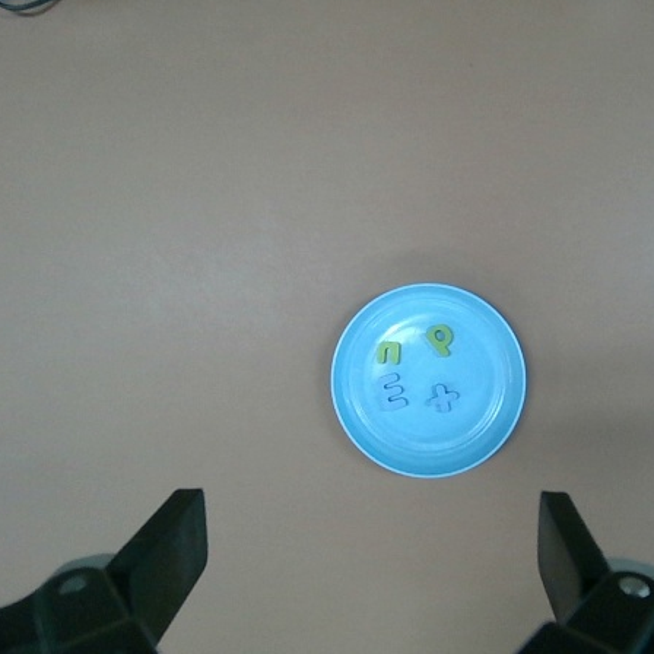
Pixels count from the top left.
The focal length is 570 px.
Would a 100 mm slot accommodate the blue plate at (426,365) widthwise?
no
